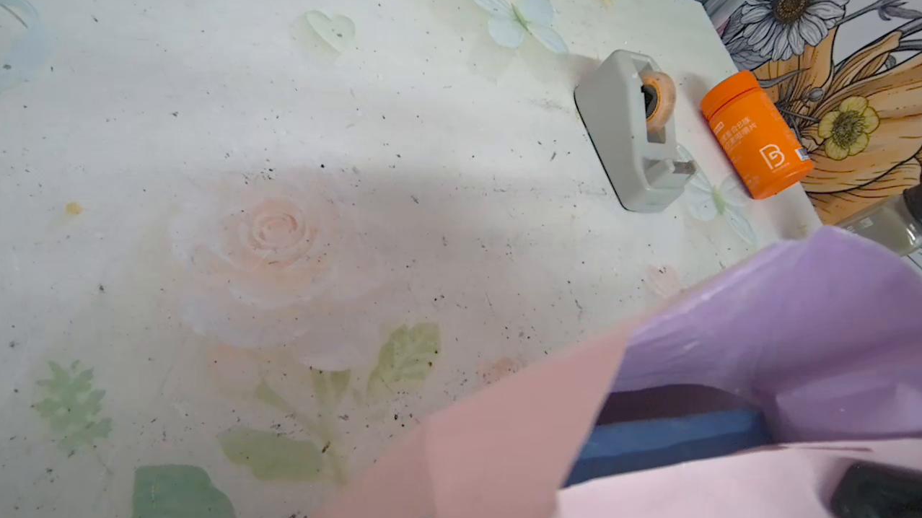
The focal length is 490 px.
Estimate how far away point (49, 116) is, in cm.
23.3
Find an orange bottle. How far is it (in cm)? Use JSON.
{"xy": [756, 137], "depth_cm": 45.6}
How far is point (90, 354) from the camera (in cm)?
20.1
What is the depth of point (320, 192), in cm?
27.9
